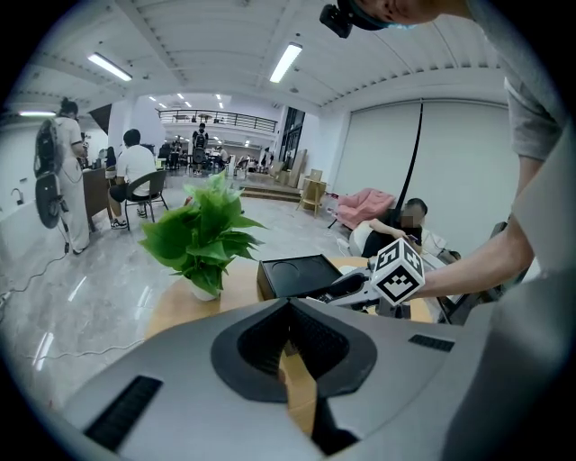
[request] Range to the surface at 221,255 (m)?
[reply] The depth of the surface at 221,255 is 0.18 metres.
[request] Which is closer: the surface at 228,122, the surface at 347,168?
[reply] The surface at 228,122 and the surface at 347,168 differ in depth, and the closer of them is the surface at 347,168.
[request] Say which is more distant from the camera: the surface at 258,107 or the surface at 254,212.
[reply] Ranking the surface at 258,107 and the surface at 254,212 by depth, the farther comes out as the surface at 258,107.
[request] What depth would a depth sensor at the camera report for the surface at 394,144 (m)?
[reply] The distance from the camera to the surface at 394,144 is 1.69 metres.
